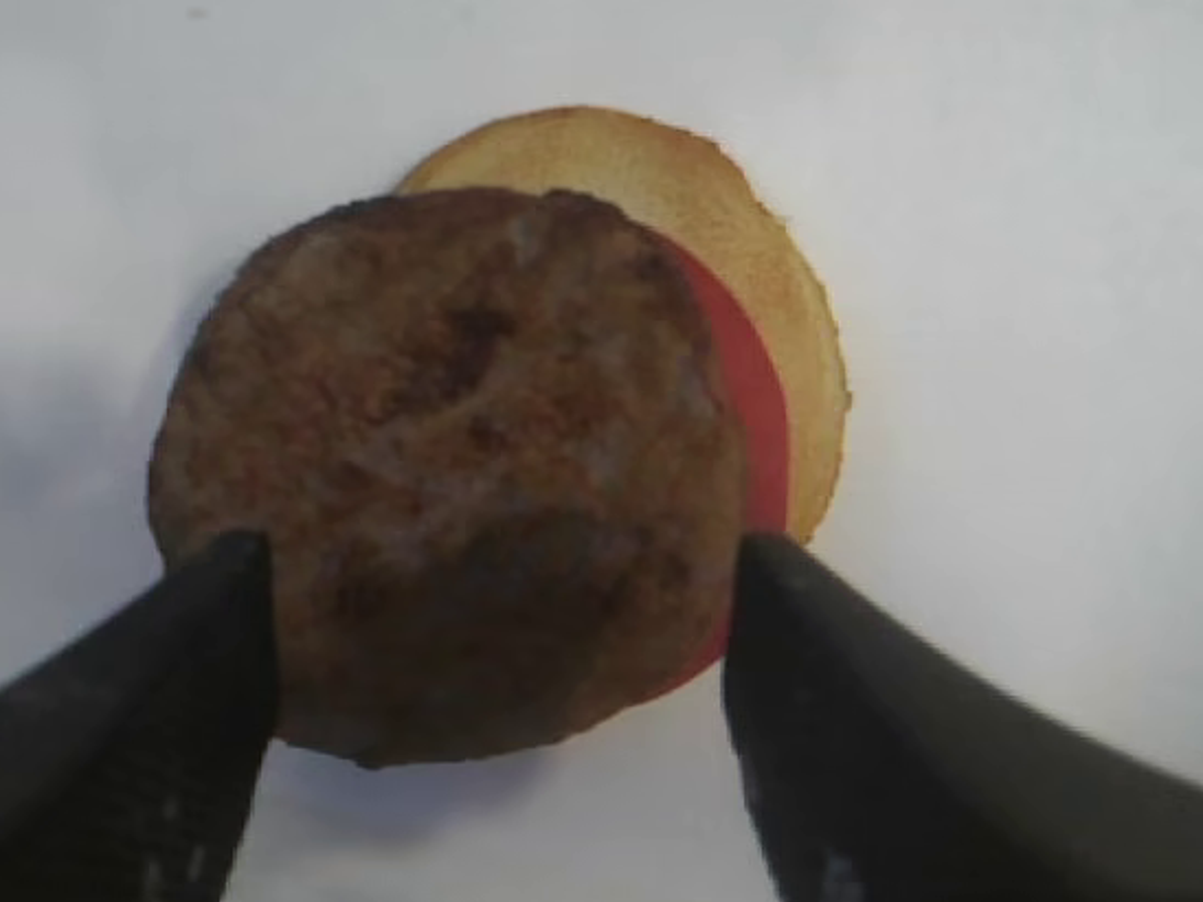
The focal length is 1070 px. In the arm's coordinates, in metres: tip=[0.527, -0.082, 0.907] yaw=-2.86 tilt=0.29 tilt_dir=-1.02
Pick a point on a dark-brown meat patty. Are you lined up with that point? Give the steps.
Dark-brown meat patty: pixel (448, 470)
Where the gripper would land: (520, 540)
Error right in the picture ≈ -0.011 m
Error up in the picture ≈ 0.010 m
Picture right, in the arm's axes = (cos(yaw), sin(yaw)) = (cos(-2.86), sin(-2.86)) = (-0.961, -0.278)
Picture up, in the arm's axes = (-sin(yaw), cos(yaw)) = (0.278, -0.961)
Move = error right × picture right + error up × picture up = -0.011 × (-0.961, -0.278) + 0.010 × (0.278, -0.961) = (0.013, -0.007) m
Target = tip + move = (0.527, -0.082) + (0.013, -0.007) = (0.540, -0.089) m
Length of the move = √(0.013² + (-0.007)²) = 0.015 m
Lined up (within 0.02 m)? 0.015 < 0.02, so yes
